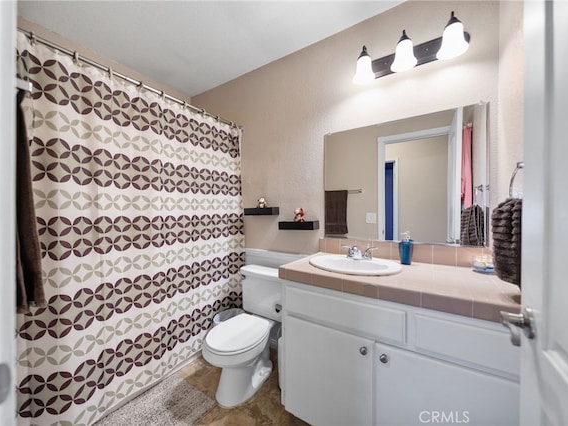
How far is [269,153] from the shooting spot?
2.04 m

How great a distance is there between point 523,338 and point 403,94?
140 cm

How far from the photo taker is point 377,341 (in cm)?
100

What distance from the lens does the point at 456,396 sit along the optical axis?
86 centimetres

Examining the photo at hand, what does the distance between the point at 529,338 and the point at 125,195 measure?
5.91 ft

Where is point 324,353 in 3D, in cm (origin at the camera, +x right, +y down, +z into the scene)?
(20, 68, 113)

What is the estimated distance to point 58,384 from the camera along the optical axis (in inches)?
44.9

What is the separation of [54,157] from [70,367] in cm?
105

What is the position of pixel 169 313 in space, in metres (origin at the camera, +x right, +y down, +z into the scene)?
(-0.81, 0.71, 1.64)

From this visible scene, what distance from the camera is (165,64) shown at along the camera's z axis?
1997 millimetres

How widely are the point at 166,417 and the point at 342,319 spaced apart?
1185 mm

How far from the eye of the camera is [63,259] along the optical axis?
44.8 inches

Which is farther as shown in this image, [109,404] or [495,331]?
[109,404]

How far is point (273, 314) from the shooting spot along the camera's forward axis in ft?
5.68

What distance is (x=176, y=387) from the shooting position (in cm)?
154

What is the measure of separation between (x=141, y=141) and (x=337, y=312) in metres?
1.52

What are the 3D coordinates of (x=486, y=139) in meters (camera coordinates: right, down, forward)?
(1.12, -0.41, 1.27)

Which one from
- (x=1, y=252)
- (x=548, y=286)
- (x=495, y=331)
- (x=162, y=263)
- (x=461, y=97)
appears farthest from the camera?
(x=162, y=263)

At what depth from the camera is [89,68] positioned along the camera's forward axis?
1.23m

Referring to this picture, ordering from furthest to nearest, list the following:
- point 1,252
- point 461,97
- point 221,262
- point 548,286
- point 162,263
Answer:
point 221,262
point 162,263
point 461,97
point 548,286
point 1,252

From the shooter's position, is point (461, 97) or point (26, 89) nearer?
point (26, 89)

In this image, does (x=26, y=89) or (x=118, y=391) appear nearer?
(x=26, y=89)

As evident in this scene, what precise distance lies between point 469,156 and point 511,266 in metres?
0.76
